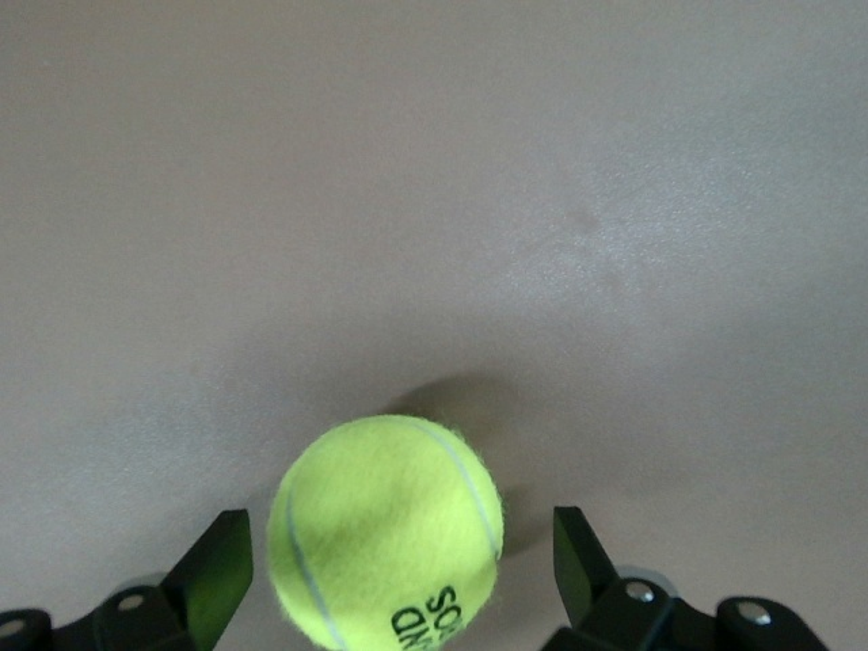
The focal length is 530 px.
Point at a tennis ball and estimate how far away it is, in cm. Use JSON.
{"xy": [387, 518], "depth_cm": 12.9}
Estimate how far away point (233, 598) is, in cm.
13.6
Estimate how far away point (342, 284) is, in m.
0.191
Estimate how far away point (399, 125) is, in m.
0.188
